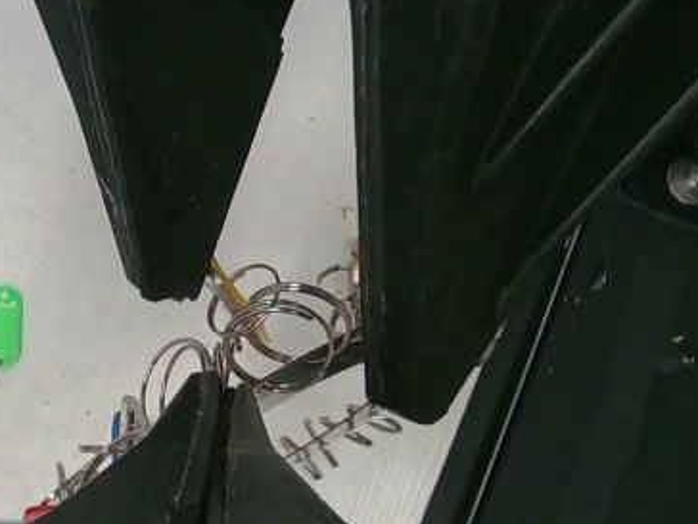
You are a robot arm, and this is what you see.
### Check whether the distance from the camera to the spot at pixel (x=346, y=41) is below 300 millimetres. (yes/no)
No.

### Checking: how far is the spot at pixel (x=568, y=18) from my camera right now? No need to be exact.
Approx. 94 millimetres.

### depth from camera for the spot at pixel (x=580, y=285)
No need to be exact.
Approx. 460 millimetres.

### how far between the spot at pixel (x=580, y=285) and the spot at pixel (x=121, y=212)
No need to be exact.
Approx. 369 millimetres.

### Tell me the distance from the viewpoint to the spot at pixel (x=259, y=175). No need to be exact.
Approx. 453 millimetres.

### How far back from the lens is the spot at pixel (x=121, y=212)? No need to be exact.
Approx. 137 millimetres.

### please estimate depth for the spot at pixel (x=14, y=164)
No need to be exact.
Approx. 439 millimetres.

